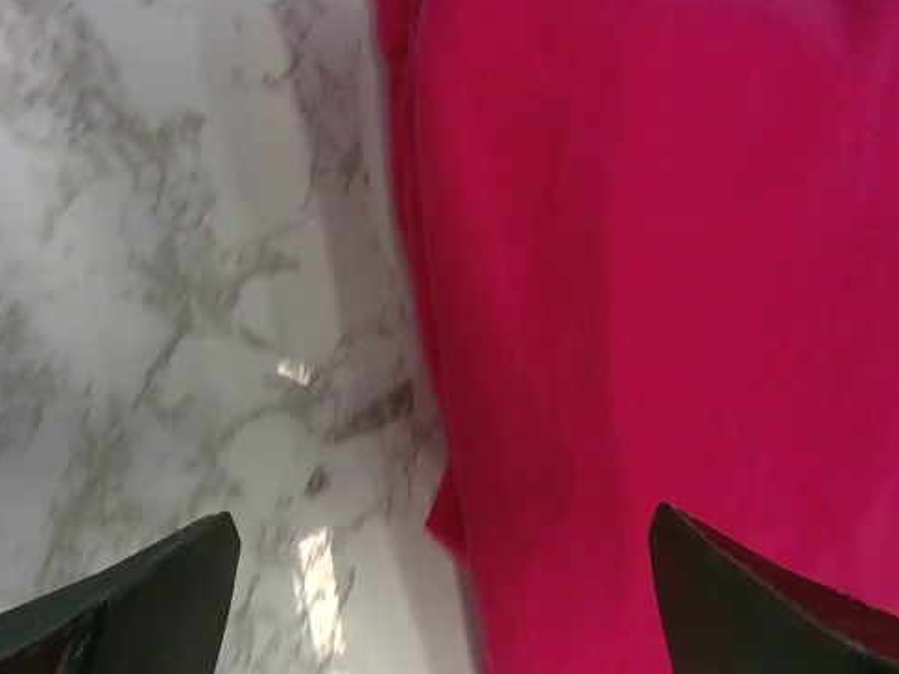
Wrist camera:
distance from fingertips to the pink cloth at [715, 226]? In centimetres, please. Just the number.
10.6
